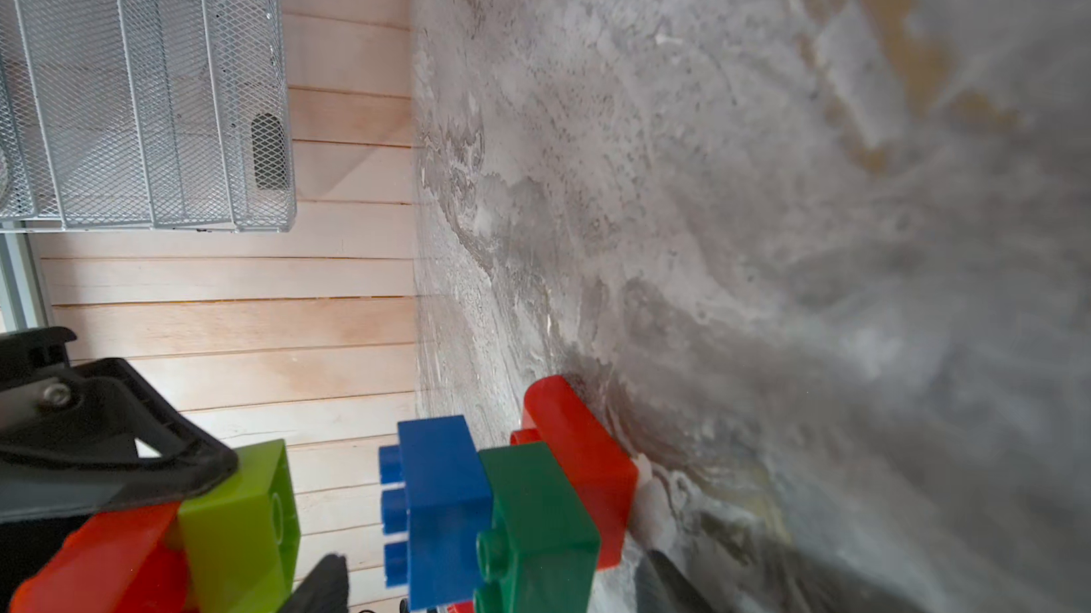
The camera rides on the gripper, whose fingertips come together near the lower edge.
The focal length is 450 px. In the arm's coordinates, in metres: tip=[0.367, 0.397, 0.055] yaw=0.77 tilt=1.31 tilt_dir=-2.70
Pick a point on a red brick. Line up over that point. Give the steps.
Red brick: pixel (579, 457)
Where the gripper would land: (498, 579)
Gap right in the image ≈ -0.016 m (measured in the arm's xy plane; from this camera angle, the point appears right of the landing spot)
Gap up in the image ≈ 0.015 m
Image right, in the arm's axes = (cos(yaw), sin(yaw)) = (cos(0.77), sin(0.77)) = (0.718, 0.696)
Image up, in the arm's axes = (-sin(yaw), cos(yaw)) = (-0.696, 0.718)
Move = gap right × image right + gap up × image up = -0.016 × (0.718, 0.696) + 0.015 × (-0.696, 0.718) = (-0.022, 0.000) m
Target = tip + move = (0.367, 0.397) + (-0.022, 0.000) = (0.345, 0.397) m
Length of the move = √((-0.022)² + 0.000²) = 0.022 m
Lined up already (within 0.02 m)? 0.022 ≥ 0.02, so no
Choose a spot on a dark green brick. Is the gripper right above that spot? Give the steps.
Dark green brick: pixel (538, 553)
Where the gripper would land: (498, 579)
Gap right in the image ≈ 0.008 m
Gap up in the image ≈ 0.010 m
Image right, in the arm's axes = (cos(yaw), sin(yaw)) = (cos(0.77), sin(0.77)) = (0.718, 0.696)
Image up, in the arm's axes = (-sin(yaw), cos(yaw)) = (-0.696, 0.718)
Move = gap right × image right + gap up × image up = 0.008 × (0.718, 0.696) + 0.010 × (-0.696, 0.718) = (-0.001, 0.013) m
Target = tip + move = (0.367, 0.397) + (-0.001, 0.013) = (0.366, 0.410) m
Length of the move = √((-0.001)² + 0.013²) = 0.013 m
Lined up (within 0.02 m)? 0.013 < 0.02, so yes
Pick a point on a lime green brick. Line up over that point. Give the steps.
Lime green brick: pixel (242, 532)
Where the gripper would land: (498, 579)
Gap right in the image ≈ -0.018 m
Gap up in the image ≈ 0.007 m
Image right, in the arm's axes = (cos(yaw), sin(yaw)) = (cos(0.77), sin(0.77)) = (0.718, 0.696)
Image up, in the arm's axes = (-sin(yaw), cos(yaw)) = (-0.696, 0.718)
Move = gap right × image right + gap up × image up = -0.018 × (0.718, 0.696) + 0.007 × (-0.696, 0.718) = (-0.018, -0.008) m
Target = tip + move = (0.367, 0.397) + (-0.018, -0.008) = (0.349, 0.389) m
Length of the move = √((-0.018)² + (-0.008)²) = 0.01970 m
Lined up already (within 0.02 m)? 0.01970 < 0.02, so yes
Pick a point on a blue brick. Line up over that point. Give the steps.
Blue brick: pixel (435, 512)
Where the gripper would land: (498, 579)
Gap right in the image ≈ -0.007 m
Gap up in the image ≈ 0.012 m
Image right, in the arm's axes = (cos(yaw), sin(yaw)) = (cos(0.77), sin(0.77)) = (0.718, 0.696)
Image up, in the arm's axes = (-sin(yaw), cos(yaw)) = (-0.696, 0.718)
Move = gap right × image right + gap up × image up = -0.007 × (0.718, 0.696) + 0.012 × (-0.696, 0.718) = (-0.013, 0.004) m
Target = tip + move = (0.367, 0.397) + (-0.013, 0.004) = (0.354, 0.401) m
Length of the move = √((-0.013)² + 0.004²) = 0.014 m
Lined up already (within 0.02 m)? 0.014 < 0.02, so yes
